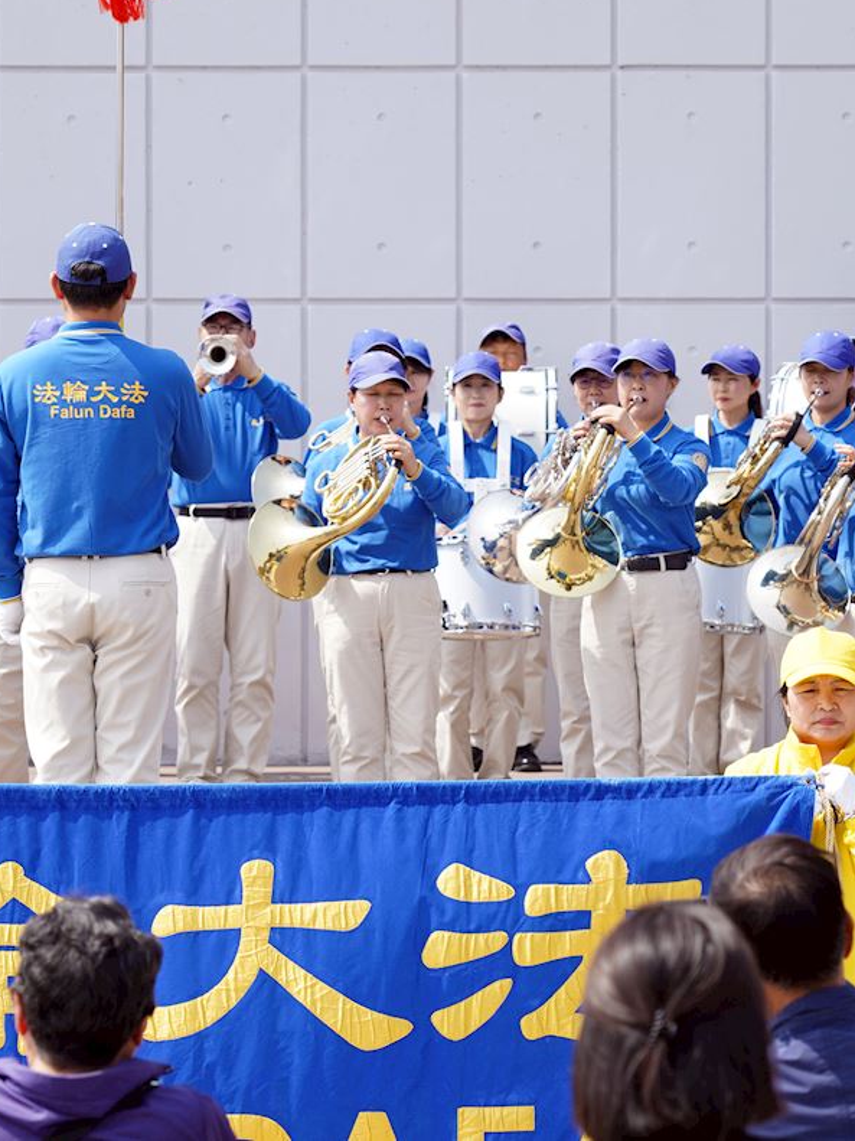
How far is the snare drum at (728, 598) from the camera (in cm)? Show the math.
Opposite edges: (728, 566), (728, 633)
Actual size ≈ 25.9 cm
Apparent size = 633 - 566 = 67 px
Focal length ≈ 4930 px
Distance from the camera = focal length * actual size / apparent size = 4930 * 25.9 / 67 = 1905.8 cm
